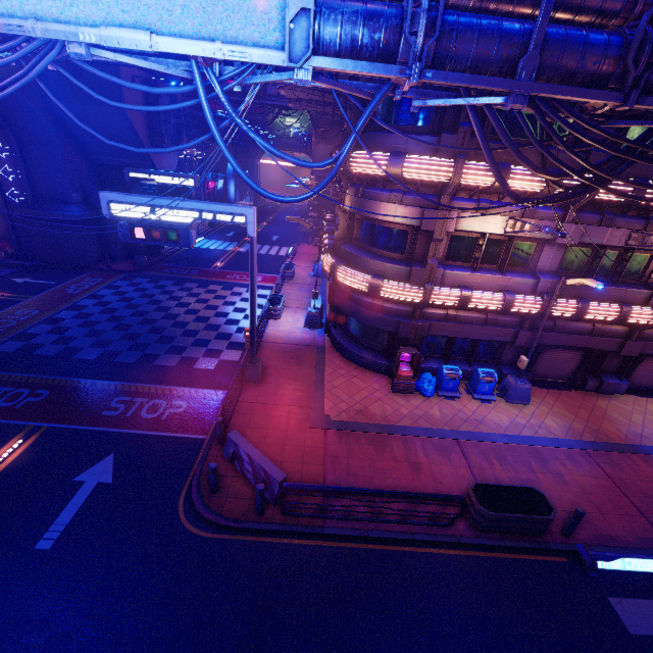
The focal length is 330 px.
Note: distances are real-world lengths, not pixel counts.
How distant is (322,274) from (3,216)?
24.0 metres

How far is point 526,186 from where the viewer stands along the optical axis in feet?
38.4

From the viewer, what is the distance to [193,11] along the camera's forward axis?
6348mm

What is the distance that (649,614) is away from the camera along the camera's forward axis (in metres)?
7.95

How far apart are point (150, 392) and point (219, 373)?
286 centimetres

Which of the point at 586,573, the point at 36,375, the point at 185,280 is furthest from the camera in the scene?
the point at 185,280

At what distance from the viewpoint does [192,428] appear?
39.0 feet

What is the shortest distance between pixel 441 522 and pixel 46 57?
51.0 ft

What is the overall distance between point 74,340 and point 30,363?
2245 mm

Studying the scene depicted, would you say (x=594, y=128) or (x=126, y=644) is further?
(x=594, y=128)

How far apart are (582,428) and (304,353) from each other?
12.6m

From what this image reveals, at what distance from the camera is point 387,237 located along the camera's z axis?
14109 mm

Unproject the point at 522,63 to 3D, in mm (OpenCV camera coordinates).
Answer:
(4357, -5828, 7242)

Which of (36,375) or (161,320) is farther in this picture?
(161,320)

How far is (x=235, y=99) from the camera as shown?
3428cm

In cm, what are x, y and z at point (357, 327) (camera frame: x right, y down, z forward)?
(159, 3, 1670)

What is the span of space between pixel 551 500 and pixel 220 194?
225 ft

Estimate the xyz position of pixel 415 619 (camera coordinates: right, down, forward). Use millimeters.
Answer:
(2025, 6654, 7406)

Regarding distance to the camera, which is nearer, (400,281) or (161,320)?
(400,281)

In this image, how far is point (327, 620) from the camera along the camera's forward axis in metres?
7.23

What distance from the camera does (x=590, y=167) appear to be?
28.8 feet

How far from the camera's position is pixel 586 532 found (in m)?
9.52

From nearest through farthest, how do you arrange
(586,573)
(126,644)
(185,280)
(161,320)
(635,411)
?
(126,644) → (586,573) → (635,411) → (161,320) → (185,280)
